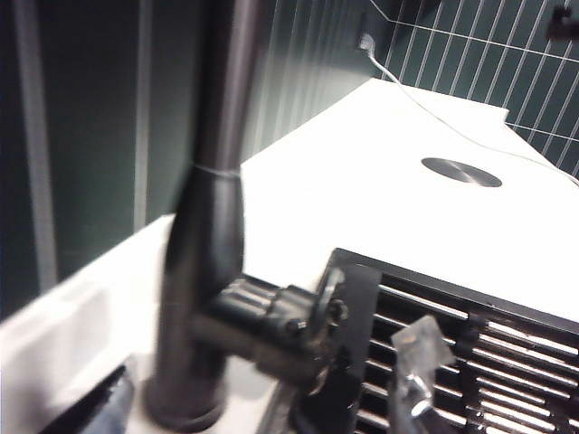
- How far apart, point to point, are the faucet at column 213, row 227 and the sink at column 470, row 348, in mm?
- 318 millimetres
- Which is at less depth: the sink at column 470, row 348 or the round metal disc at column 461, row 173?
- The sink
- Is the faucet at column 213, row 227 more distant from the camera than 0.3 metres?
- No
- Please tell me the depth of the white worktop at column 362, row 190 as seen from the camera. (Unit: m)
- 0.635 metres
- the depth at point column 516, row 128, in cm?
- 177.1 centimetres
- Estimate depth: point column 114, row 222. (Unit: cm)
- 25.2 centimetres
